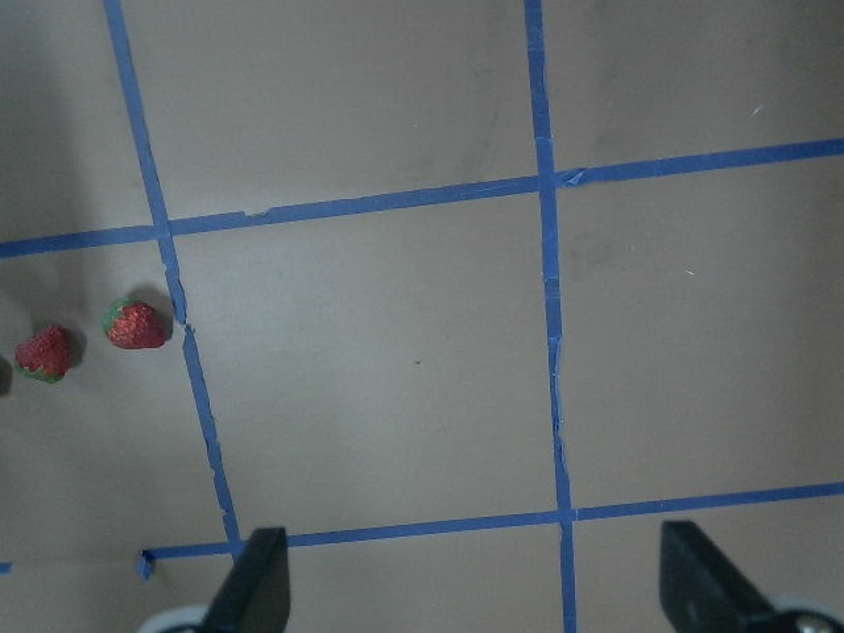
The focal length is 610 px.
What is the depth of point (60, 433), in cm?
42.6
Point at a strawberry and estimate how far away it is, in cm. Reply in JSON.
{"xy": [42, 359], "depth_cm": 38.3}
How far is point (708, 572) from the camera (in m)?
0.121
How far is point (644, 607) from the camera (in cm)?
46.0
